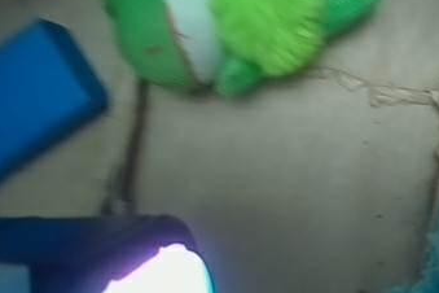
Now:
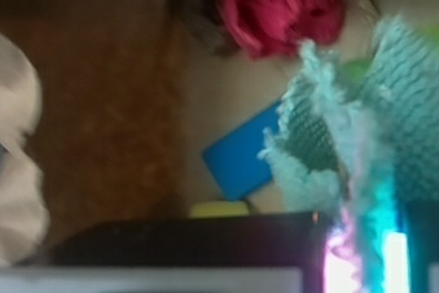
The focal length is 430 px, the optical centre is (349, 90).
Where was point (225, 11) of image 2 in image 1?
out of view
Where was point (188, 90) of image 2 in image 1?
out of view
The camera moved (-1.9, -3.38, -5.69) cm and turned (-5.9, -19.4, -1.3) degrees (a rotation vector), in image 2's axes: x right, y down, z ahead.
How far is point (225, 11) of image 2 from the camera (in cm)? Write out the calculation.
Match in image 1: out of view, so can't triangulate
Estimated depth ≈ 15.3 cm
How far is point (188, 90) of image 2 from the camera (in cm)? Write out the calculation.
Match in image 1: out of view, so can't triangulate
Estimated depth ≈ 21.9 cm
